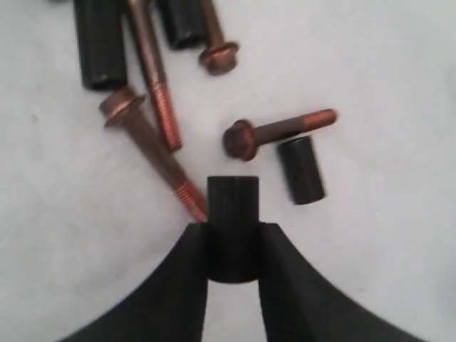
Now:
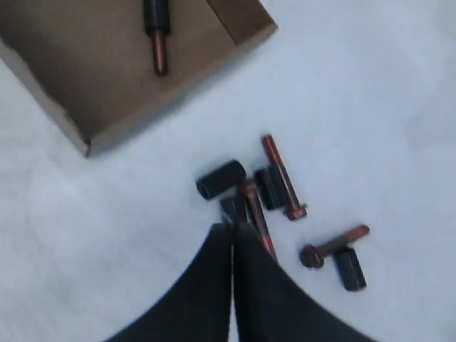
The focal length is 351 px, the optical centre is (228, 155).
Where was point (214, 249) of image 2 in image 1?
on the gripper
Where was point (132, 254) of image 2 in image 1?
out of view
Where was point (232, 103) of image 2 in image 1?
out of view
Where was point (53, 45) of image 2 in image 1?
out of view
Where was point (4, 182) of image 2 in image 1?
out of view
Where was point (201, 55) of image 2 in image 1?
out of view
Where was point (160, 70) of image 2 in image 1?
out of view
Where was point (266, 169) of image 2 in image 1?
out of view
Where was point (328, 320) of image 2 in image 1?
on the gripper
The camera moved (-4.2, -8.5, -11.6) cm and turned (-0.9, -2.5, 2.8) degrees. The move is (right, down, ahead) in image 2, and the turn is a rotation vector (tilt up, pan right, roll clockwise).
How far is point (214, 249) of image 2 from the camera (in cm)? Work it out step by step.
In image 1: it moves with the camera, so can't triangulate
Depth ≈ 9.6 cm
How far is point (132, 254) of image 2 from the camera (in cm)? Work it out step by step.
In image 1: out of view, so can't triangulate
Depth ≈ 23.4 cm
